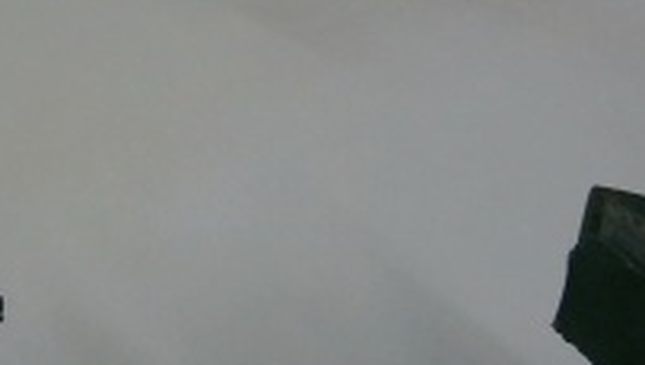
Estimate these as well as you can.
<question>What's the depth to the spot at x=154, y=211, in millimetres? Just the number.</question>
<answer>198</answer>
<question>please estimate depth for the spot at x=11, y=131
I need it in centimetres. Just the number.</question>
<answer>21.8</answer>
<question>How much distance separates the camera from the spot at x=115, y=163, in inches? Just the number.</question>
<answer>8.3</answer>
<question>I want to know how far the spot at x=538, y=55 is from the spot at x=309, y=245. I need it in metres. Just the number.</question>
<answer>0.128</answer>
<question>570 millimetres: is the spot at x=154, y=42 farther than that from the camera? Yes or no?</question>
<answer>No.</answer>
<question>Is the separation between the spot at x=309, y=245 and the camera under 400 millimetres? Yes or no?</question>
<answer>Yes.</answer>
